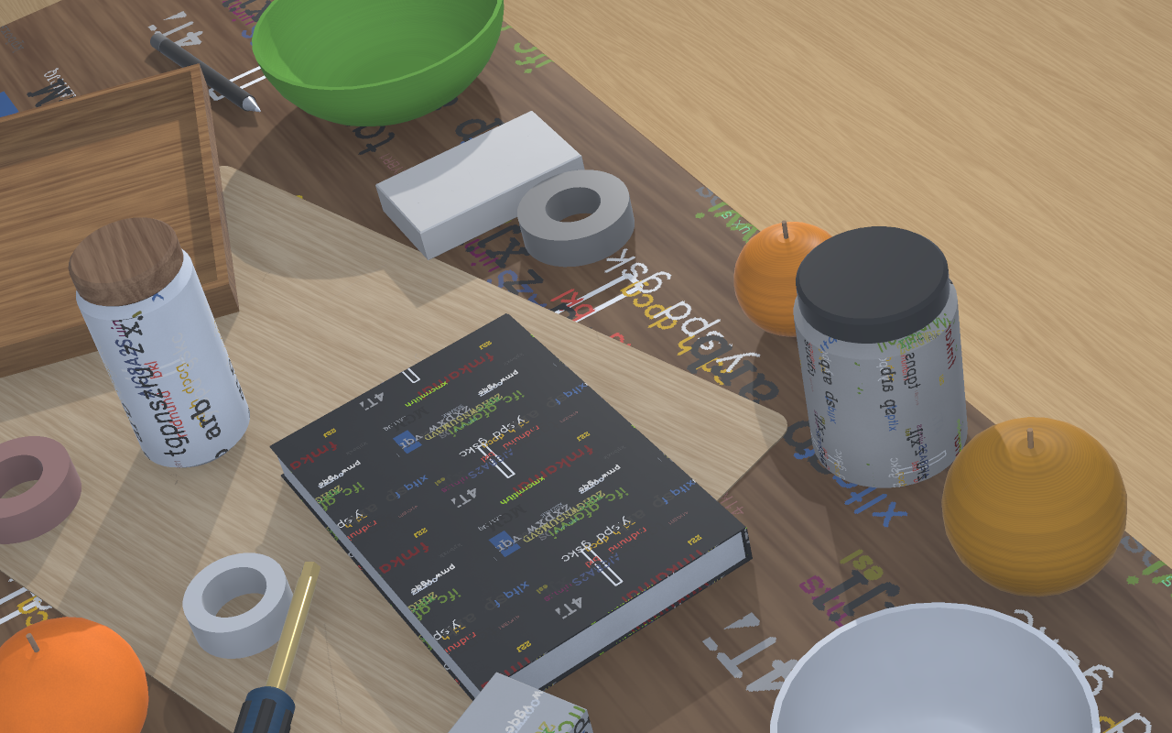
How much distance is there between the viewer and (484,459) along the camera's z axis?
102.5 centimetres

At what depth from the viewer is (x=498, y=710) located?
2.904 ft

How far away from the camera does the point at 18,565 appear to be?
41.77 inches

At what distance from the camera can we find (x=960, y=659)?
35.12 inches

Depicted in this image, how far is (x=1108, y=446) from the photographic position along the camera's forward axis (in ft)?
6.577

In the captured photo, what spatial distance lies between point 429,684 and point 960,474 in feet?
0.851

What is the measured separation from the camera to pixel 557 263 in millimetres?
1166

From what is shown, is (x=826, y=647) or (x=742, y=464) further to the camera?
(x=742, y=464)

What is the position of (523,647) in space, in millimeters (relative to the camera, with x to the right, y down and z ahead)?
(-28, 126, 930)

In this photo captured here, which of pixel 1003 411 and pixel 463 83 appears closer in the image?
pixel 463 83

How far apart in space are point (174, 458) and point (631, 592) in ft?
0.914

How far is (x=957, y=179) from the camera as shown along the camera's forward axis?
7.723 ft

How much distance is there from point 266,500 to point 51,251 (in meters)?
0.288

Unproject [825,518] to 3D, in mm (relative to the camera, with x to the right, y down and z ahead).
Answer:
(114, 72, 987)

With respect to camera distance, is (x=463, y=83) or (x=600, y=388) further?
(x=463, y=83)

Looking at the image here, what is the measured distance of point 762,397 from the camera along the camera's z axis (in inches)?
41.64

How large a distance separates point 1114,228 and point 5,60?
125.8 cm
